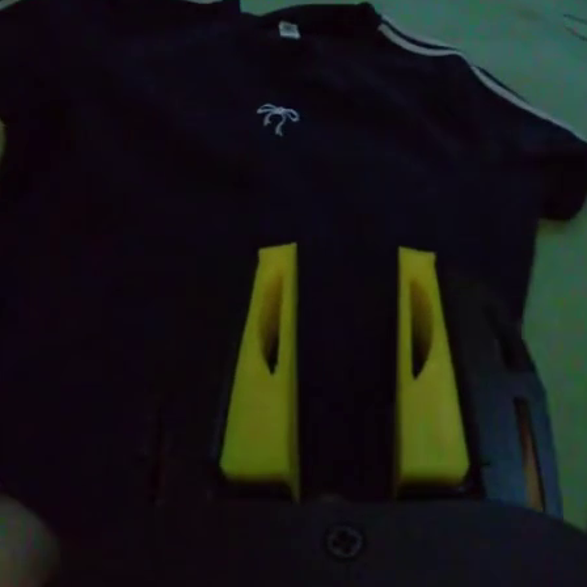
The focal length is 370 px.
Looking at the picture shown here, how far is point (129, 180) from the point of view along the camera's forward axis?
13.62 inches

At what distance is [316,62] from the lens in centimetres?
39.7

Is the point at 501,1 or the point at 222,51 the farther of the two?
the point at 501,1

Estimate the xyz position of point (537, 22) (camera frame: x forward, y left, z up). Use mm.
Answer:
(537, -499, 577)

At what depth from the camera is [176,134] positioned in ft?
1.19

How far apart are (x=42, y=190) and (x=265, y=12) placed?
0.41 metres

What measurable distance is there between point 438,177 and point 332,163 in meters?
0.11

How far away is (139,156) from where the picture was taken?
0.35 metres

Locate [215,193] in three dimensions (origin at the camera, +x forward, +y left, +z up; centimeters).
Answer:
(34.2, 7.6, 9.3)

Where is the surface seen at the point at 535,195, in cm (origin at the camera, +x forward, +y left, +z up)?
(33.0, -25.6, 10.3)

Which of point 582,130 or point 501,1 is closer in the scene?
point 582,130

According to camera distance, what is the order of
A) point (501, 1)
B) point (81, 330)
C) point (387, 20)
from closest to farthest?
point (81, 330), point (387, 20), point (501, 1)

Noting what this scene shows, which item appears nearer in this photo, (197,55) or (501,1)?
(197,55)

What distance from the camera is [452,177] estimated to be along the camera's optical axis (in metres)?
0.35

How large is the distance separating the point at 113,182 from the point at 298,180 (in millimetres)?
187

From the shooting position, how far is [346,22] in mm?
418

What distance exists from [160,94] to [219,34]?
128mm

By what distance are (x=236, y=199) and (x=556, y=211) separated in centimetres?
33.8

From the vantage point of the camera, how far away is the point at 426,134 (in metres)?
0.37

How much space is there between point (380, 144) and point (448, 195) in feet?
0.30

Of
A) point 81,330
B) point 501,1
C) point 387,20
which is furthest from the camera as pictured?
point 501,1

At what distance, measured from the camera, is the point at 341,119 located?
1.224ft

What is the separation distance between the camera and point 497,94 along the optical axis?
0.39 meters
